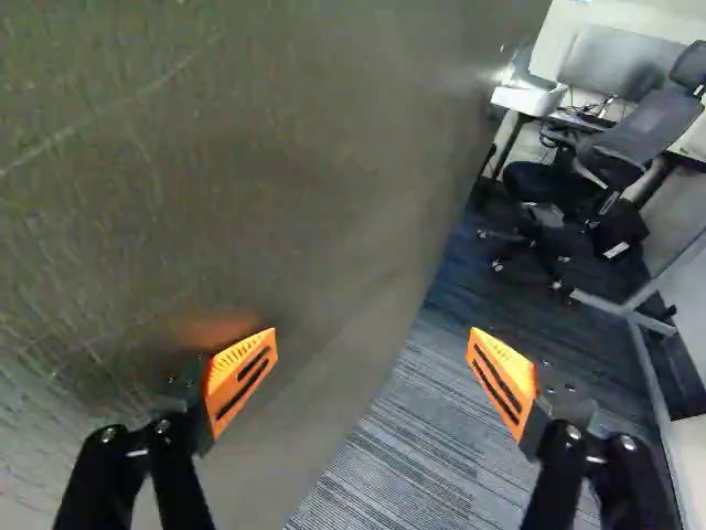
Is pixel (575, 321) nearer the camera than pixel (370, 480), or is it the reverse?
The nearer one is pixel (370, 480).
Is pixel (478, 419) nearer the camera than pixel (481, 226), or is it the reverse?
The nearer one is pixel (478, 419).
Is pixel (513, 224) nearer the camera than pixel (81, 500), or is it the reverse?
The nearer one is pixel (81, 500).
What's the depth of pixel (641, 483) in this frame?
Approximately 0.083 m.
